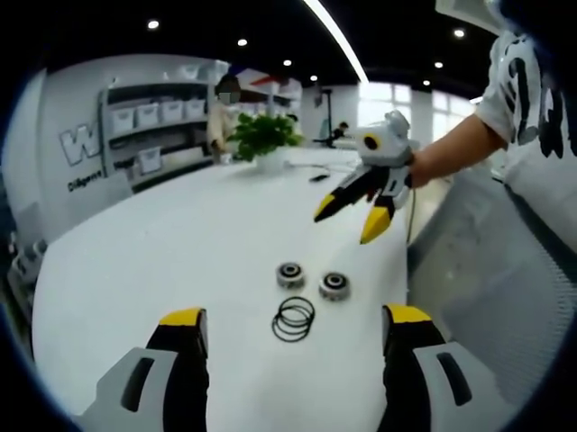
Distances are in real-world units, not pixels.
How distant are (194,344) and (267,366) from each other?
0.426ft

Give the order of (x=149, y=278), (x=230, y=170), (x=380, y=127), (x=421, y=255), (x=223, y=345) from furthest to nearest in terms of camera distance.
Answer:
(x=230, y=170), (x=421, y=255), (x=149, y=278), (x=380, y=127), (x=223, y=345)

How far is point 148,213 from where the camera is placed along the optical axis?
0.531 m

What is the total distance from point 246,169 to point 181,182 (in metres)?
0.374

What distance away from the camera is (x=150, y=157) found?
1758mm

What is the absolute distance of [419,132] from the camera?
363.4 cm

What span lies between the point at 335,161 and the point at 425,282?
104.2cm

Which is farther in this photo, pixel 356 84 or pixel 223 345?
pixel 356 84

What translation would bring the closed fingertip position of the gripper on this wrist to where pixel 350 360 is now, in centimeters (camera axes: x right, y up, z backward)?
(5.7, -8.5, -3.9)

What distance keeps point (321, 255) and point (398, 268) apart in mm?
136

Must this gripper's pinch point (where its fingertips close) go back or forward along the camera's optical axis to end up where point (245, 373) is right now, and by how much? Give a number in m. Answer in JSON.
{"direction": "forward", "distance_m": 0.029}

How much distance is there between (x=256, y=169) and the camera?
3.349 ft

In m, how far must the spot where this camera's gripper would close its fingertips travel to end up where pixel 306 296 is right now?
0.134

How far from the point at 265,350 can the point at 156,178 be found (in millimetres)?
2633

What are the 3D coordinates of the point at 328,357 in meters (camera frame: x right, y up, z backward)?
(0.038, -0.141, -0.160)

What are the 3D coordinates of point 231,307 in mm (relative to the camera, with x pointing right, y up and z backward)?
(-80, -112, -225)

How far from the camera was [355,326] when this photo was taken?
19.4 cm

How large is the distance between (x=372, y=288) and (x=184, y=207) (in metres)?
0.579

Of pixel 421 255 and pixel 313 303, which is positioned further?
pixel 421 255

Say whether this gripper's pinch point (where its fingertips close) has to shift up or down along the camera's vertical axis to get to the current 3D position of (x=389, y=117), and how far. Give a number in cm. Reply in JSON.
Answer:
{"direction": "up", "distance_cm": 21.0}

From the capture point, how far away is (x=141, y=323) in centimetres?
17.6

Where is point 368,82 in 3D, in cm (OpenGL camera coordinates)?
(199.2, 366.0, -376.0)

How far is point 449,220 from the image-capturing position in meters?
0.242

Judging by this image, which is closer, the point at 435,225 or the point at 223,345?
the point at 223,345

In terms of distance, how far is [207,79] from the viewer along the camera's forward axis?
77.43 inches

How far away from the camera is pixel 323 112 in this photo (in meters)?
4.386

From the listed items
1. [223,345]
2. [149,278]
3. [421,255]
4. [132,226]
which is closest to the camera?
[223,345]
